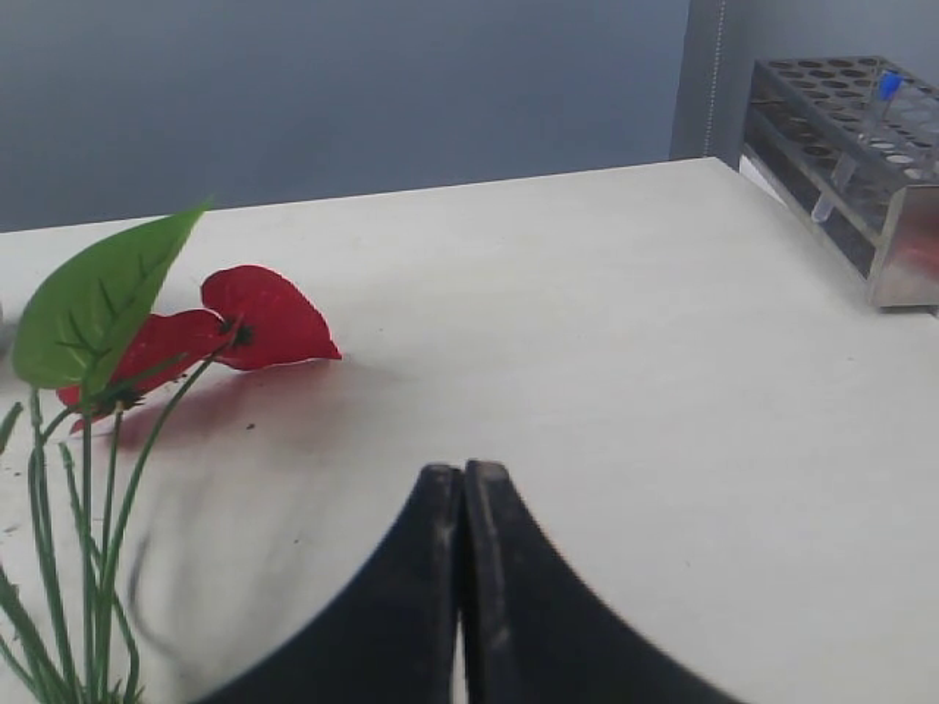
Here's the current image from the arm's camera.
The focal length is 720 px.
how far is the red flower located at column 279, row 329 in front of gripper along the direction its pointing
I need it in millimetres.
289 mm
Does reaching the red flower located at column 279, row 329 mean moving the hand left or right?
left
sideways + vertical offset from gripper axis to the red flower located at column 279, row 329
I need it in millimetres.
105 mm to the left, 77 mm down
